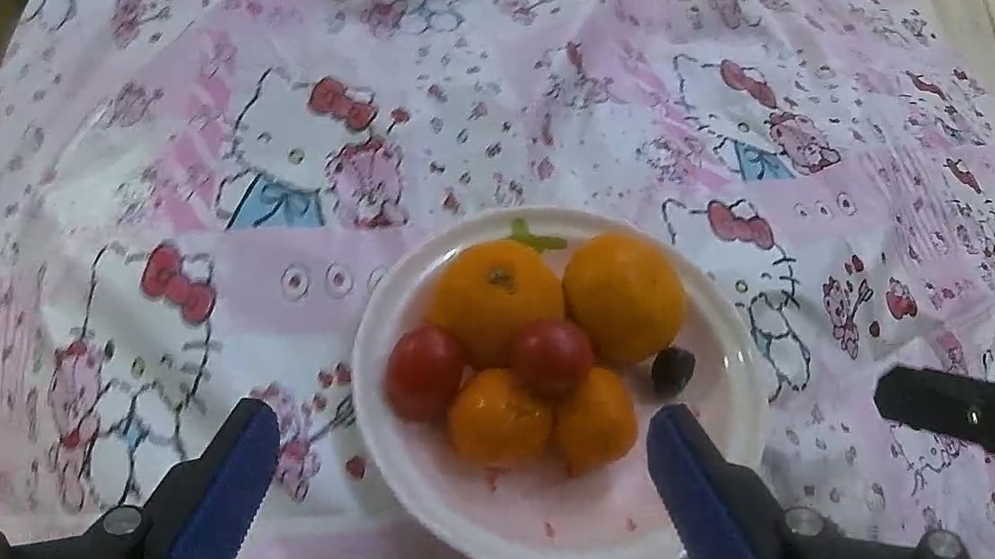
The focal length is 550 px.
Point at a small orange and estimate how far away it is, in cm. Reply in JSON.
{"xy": [494, 289], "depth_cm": 23.2}
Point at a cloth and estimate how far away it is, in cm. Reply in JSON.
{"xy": [405, 27], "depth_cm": 39.1}
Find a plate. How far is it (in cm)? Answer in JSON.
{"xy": [598, 530], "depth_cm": 21.0}
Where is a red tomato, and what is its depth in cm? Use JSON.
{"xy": [425, 361], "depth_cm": 22.4}
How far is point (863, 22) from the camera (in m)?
0.502
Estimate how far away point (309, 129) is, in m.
0.323
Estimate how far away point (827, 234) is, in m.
0.310
